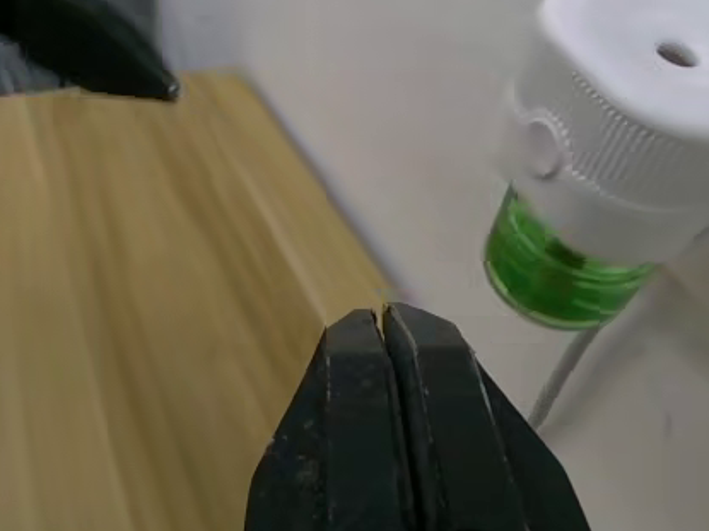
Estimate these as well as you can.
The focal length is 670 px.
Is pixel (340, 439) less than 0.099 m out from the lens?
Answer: yes
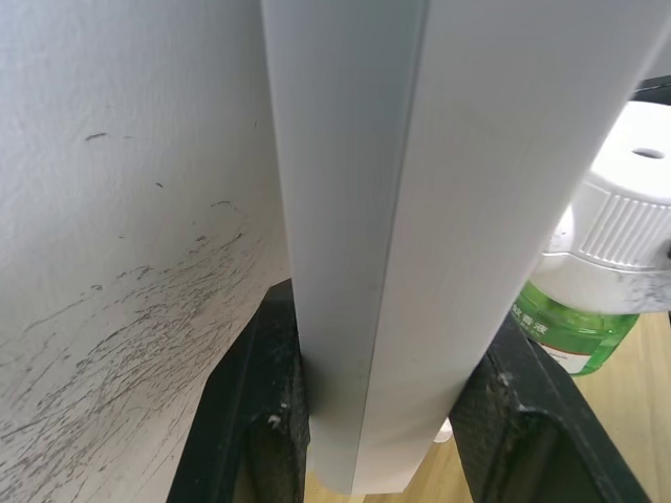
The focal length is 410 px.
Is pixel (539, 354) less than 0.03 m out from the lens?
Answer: no
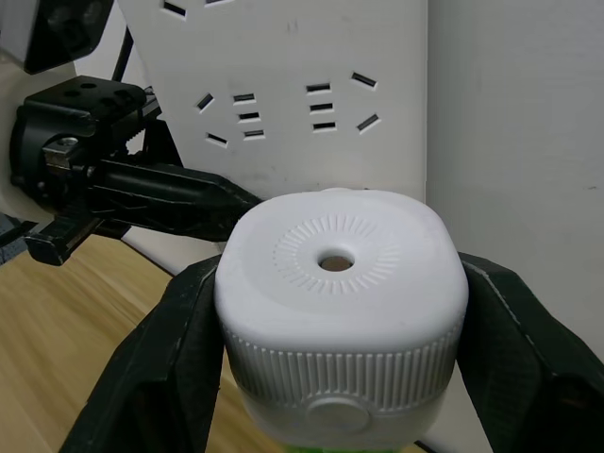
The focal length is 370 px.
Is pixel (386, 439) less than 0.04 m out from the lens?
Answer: no
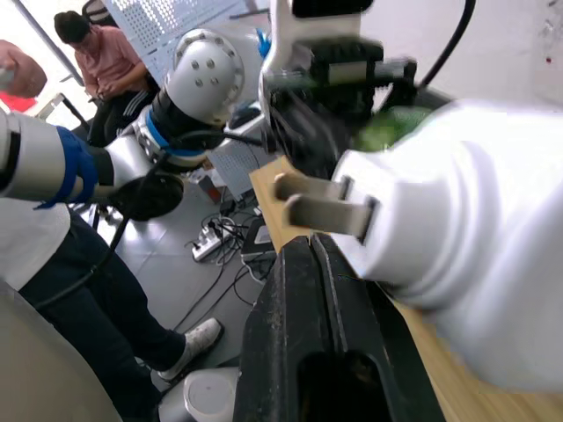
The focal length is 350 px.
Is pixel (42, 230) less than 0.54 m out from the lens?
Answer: no
